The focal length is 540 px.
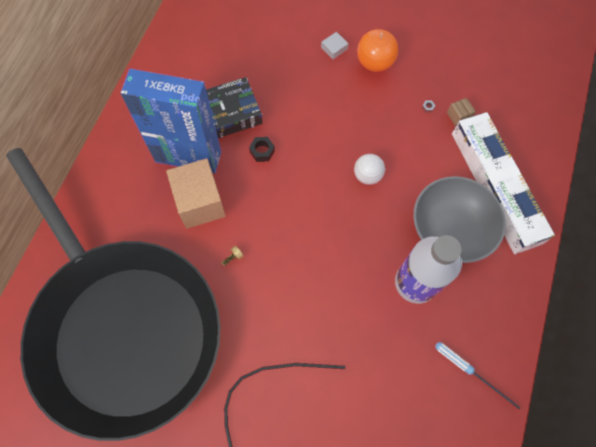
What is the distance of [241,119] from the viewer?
783 mm

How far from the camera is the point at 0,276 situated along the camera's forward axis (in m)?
1.001

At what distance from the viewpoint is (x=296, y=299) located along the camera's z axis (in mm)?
722

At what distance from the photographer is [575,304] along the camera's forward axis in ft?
3.289

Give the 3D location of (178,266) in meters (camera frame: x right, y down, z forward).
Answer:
(-0.155, 0.056, 0.704)

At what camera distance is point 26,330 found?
65.9 centimetres

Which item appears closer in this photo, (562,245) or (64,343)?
(64,343)

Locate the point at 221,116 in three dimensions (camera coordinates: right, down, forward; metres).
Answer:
(-0.111, -0.154, 0.784)

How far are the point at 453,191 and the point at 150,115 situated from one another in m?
0.421

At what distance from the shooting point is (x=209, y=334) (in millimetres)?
683

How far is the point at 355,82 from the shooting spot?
0.842 meters

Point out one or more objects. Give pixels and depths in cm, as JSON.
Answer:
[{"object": "block", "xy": [460, 111], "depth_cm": 79.6}, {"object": "box", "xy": [196, 193], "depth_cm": 70.8}, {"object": "ball", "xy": [369, 169], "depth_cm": 74.6}, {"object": "bottle", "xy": [428, 268], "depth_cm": 61.5}]

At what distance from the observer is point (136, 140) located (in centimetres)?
80.0

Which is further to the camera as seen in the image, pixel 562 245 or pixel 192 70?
pixel 562 245

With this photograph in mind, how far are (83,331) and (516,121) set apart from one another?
0.686 metres

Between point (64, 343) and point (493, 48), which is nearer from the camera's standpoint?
point (64, 343)

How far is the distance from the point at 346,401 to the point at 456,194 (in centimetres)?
32.3

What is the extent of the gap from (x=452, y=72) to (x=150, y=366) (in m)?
0.621
